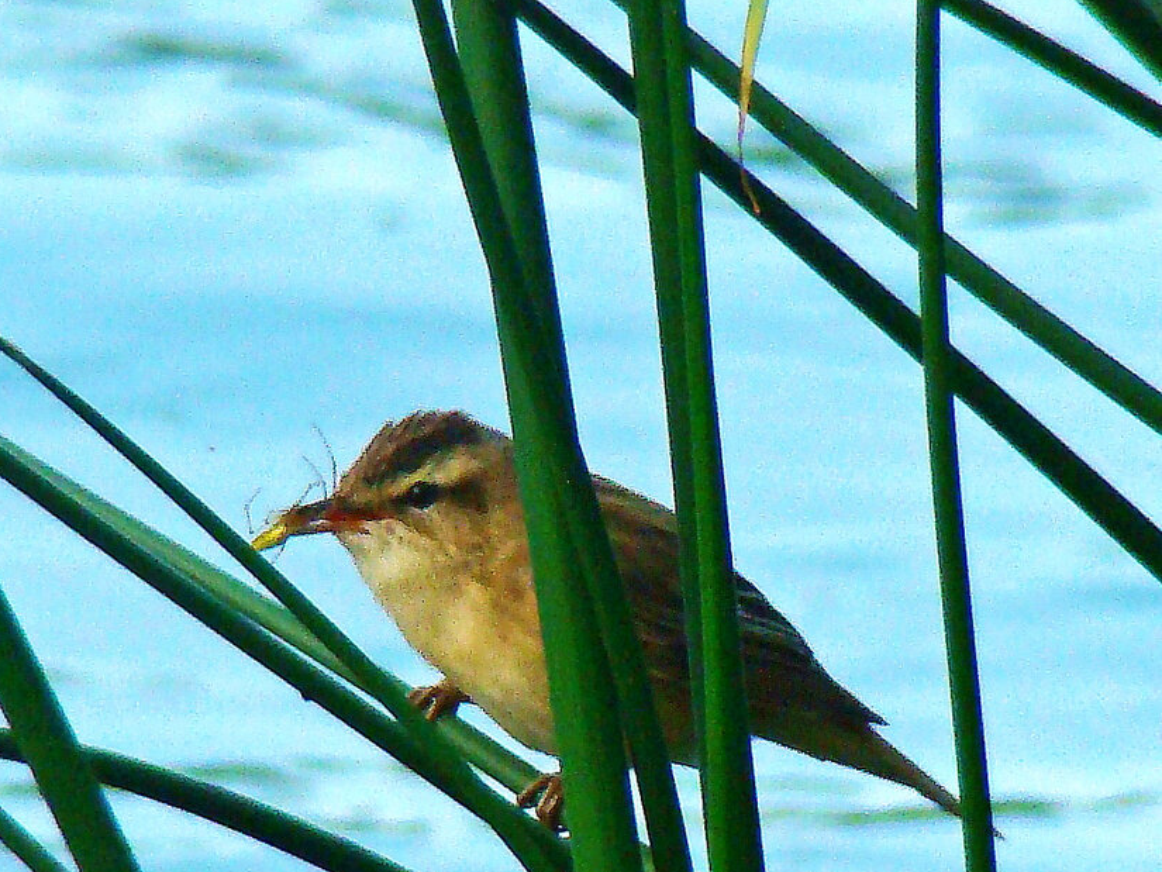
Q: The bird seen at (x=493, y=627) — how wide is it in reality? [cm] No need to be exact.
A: 5
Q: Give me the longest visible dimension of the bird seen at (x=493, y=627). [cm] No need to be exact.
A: 12
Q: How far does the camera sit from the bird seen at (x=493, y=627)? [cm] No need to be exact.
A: 56
